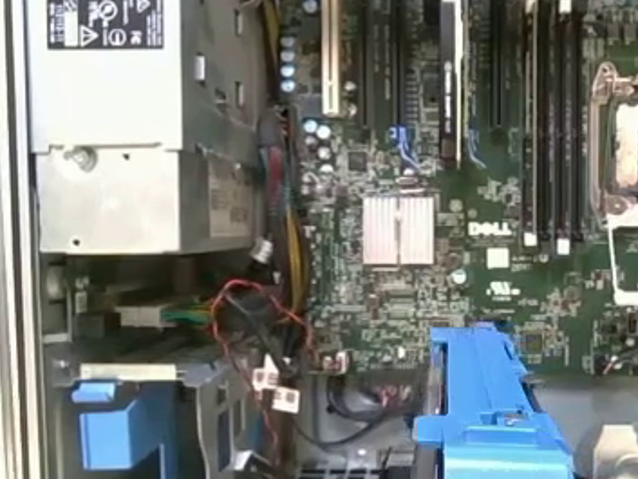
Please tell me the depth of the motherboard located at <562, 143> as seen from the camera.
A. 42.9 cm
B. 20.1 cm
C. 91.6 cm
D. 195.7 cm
A
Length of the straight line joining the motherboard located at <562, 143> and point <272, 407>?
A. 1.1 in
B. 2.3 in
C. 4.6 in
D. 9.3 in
D
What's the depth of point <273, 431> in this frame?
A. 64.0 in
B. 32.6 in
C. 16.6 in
C
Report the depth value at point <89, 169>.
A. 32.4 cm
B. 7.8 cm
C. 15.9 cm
A
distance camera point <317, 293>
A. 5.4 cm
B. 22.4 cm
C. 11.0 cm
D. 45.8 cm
D
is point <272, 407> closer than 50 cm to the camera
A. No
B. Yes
B
